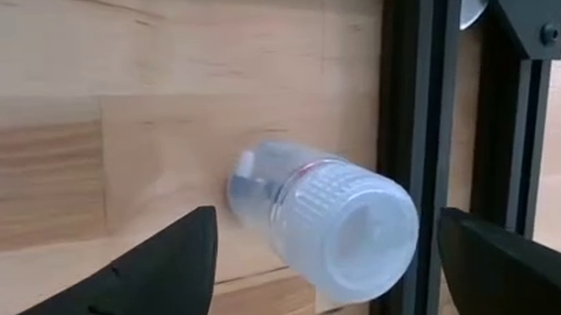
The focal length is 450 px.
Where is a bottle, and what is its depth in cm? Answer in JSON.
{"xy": [331, 212], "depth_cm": 10.1}
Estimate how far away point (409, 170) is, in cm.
16.3
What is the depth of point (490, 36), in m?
0.185
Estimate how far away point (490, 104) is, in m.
0.190
